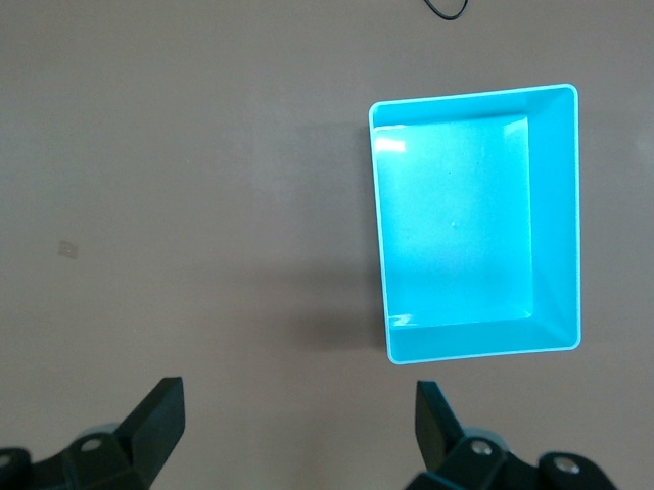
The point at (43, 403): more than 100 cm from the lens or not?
No.
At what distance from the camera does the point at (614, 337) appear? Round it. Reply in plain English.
I'd estimate 58 cm.
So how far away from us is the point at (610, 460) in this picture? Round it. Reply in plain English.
The camera is 61 cm from the point at (610, 460).
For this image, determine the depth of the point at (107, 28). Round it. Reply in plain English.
Estimated at 55 cm.
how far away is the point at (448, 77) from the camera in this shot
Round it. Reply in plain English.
Roughly 55 cm from the viewpoint.
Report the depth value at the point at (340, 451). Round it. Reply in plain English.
That's 61 cm.
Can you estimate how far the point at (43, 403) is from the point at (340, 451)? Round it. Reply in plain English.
Looks like 47 cm.
